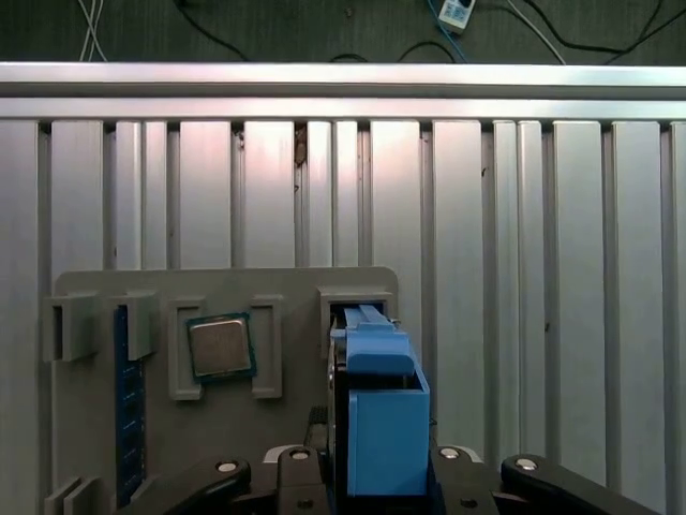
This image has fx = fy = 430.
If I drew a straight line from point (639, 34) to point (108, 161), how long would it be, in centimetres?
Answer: 144
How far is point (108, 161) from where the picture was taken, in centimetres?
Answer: 27
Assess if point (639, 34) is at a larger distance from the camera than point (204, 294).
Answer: yes
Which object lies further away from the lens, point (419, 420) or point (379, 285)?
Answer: point (379, 285)
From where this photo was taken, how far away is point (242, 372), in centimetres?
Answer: 25
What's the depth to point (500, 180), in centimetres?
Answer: 27
